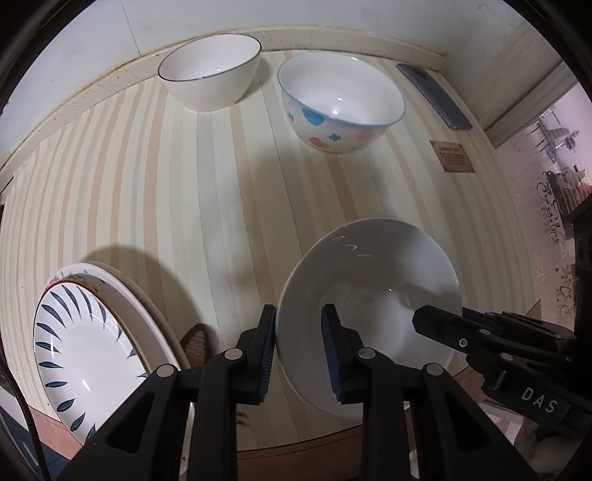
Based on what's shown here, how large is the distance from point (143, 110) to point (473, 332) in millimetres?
378

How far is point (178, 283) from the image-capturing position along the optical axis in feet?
0.56

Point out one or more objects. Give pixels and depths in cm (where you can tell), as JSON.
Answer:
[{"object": "black-rimmed white bowl", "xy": [211, 80], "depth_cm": 15.3}, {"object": "striped mat", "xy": [185, 192], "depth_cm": 18.5}, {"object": "blue-leaf plate", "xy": [81, 355]}, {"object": "plain white bowl", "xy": [374, 296], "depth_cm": 15.5}, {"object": "spotted bowl", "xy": [340, 106], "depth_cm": 22.8}, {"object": "phone", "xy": [433, 96], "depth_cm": 26.1}]

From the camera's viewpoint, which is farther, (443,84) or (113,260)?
(443,84)

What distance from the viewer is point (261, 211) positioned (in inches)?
7.49

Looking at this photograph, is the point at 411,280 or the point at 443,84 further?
the point at 443,84

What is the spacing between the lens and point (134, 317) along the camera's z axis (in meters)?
0.12

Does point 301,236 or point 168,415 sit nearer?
point 168,415

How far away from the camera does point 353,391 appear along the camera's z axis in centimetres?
6.1

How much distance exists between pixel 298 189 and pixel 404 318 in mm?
138

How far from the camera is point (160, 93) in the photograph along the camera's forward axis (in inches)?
8.08

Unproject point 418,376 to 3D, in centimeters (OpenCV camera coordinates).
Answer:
(4.2, 4.4, 6.3)

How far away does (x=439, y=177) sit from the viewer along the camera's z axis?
0.746 ft

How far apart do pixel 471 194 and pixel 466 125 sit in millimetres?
146

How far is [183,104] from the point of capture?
0.636 feet

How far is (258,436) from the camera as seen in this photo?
15.0 centimetres

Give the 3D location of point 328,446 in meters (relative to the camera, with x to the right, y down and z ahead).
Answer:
(0.027, 0.180, 0.153)

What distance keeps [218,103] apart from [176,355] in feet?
0.79
